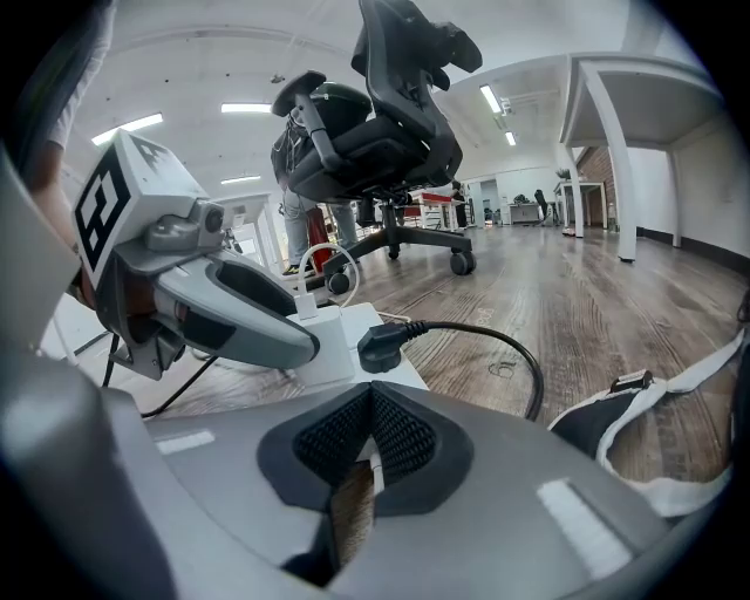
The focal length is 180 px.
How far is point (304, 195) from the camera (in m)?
0.613
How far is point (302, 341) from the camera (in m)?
0.100
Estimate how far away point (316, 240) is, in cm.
106.5
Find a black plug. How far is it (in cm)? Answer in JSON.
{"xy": [379, 348], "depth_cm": 13.2}
